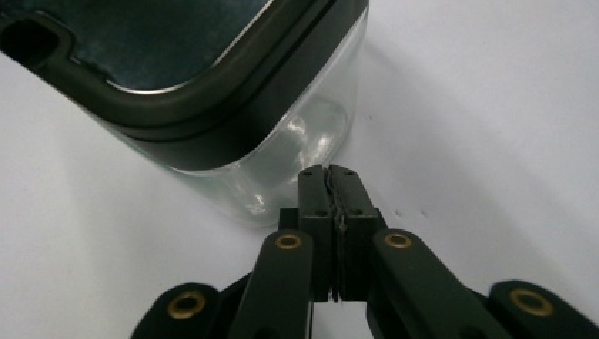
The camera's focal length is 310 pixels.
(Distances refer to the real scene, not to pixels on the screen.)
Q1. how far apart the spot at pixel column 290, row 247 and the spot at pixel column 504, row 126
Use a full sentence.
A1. Measured in 3D, the distance from the spot at pixel column 290, row 247 to the spot at pixel column 504, row 126 is 4.6in.

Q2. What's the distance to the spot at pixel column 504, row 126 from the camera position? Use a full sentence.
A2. The spot at pixel column 504, row 126 has a depth from the camera of 5.3in.

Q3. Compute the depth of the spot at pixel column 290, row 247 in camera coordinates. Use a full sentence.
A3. In camera coordinates, the spot at pixel column 290, row 247 has a depth of 2.7in.

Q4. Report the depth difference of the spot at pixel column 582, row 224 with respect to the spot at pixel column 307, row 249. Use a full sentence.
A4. Compared with the spot at pixel column 307, row 249, the spot at pixel column 582, row 224 is farther from the lens by 1.9in.

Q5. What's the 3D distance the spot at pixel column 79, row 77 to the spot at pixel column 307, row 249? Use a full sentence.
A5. The spot at pixel column 307, row 249 lies at a distance from the spot at pixel column 79, row 77 of about 2.3in.

